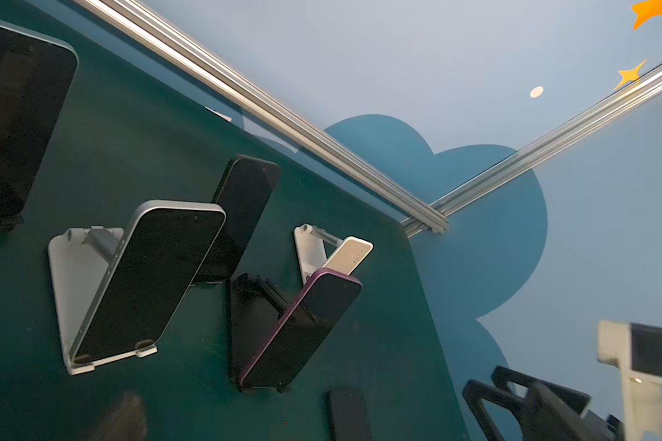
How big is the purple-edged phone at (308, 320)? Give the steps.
True size ≈ 14.5 cm
Edge pixels: (259, 387), (342, 274)
Size in pixels = √((342 − 259)² + (387 − 274)²) = 140 px
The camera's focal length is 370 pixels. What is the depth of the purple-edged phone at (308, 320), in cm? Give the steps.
Depth = focal length × true size ÷ size in pixels = 370 × 14.5 ÷ 140 = 38.3 cm
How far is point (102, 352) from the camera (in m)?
0.292
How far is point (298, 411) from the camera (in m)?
0.435
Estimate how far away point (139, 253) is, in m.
0.257
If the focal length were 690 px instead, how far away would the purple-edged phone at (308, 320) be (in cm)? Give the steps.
Depth = focal length × true size ÷ size in pixels = 690 × 14.5 ÷ 140 = 71.5 cm
